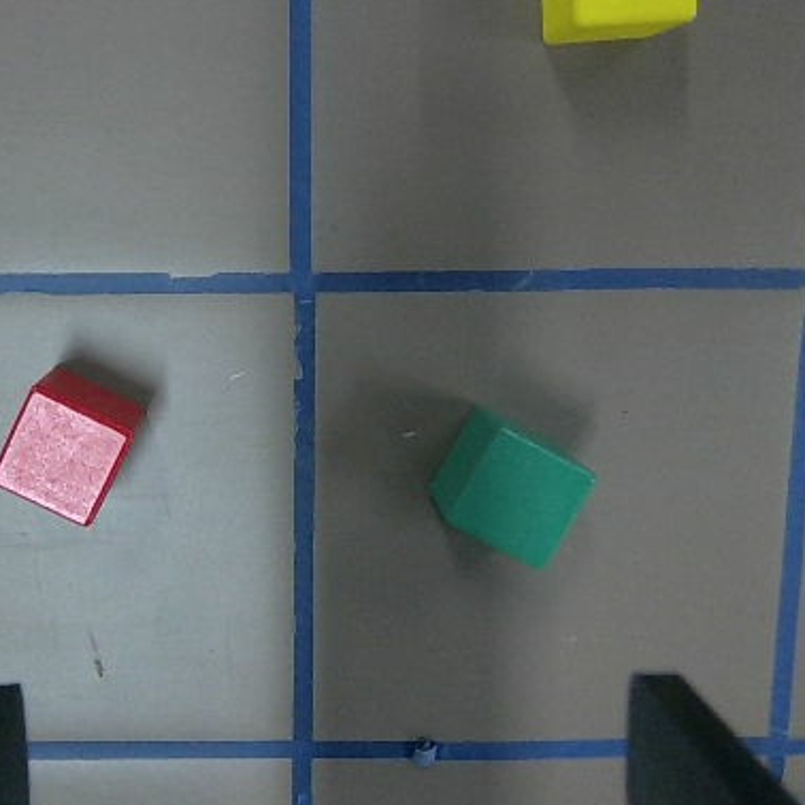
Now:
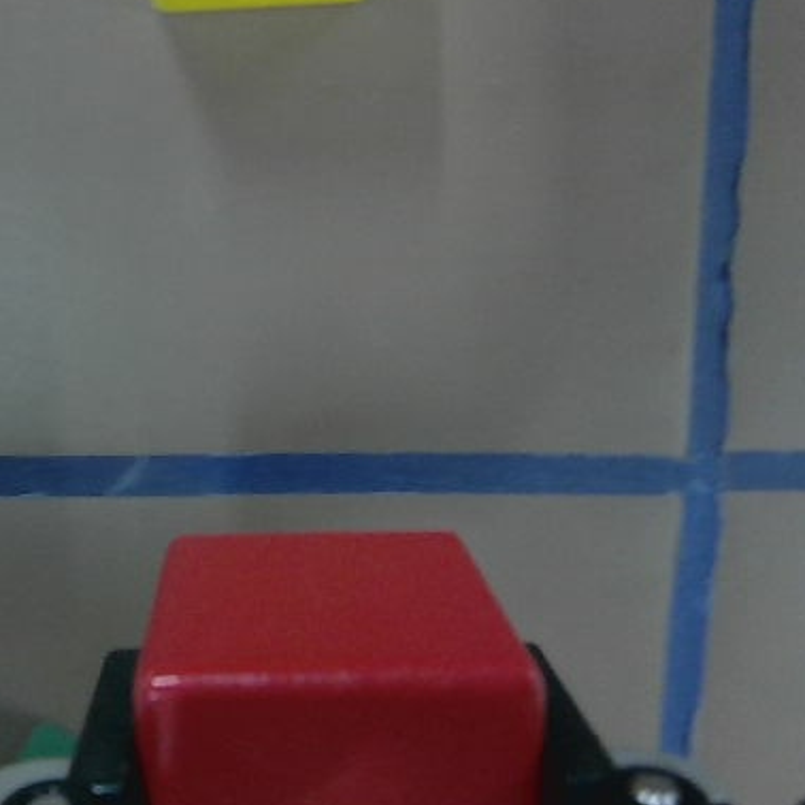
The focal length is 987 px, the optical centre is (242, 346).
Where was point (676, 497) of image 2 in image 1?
[804, 289]
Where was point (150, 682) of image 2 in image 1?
moved
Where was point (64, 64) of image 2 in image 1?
[499, 72]
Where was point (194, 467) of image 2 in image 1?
[557, 275]
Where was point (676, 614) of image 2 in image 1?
[802, 350]
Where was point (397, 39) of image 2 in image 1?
[666, 56]
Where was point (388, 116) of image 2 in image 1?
[661, 95]
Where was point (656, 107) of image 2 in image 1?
[798, 88]
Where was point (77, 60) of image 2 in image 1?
[505, 70]
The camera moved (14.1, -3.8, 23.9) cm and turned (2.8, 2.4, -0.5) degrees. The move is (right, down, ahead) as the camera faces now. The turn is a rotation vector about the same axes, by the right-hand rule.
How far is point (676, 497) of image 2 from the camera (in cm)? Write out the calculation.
In image 1: (804, 289)
Lens distortion: small
With the camera's turn undone = (804, 289) rotated by (-2.8, -2.4, 0.5) degrees = (750, 343)
Shift in y = 343 - 497 = -154 px
Pixels from centre = 343 - 346 = -3 px
Depth = (focal length * move down - pixels from centre * move ahead) / shift = (987 * (-3.8) - (-3) * 23.9) / (-154) = (-3750.6 - (-71.7)) / (-154) = -3678.9 / (-154) = 23.9 cm
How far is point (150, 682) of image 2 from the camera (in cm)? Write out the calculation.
In image 1: it moved, so can't triangulate
Depth by eye: about 12.4 cm
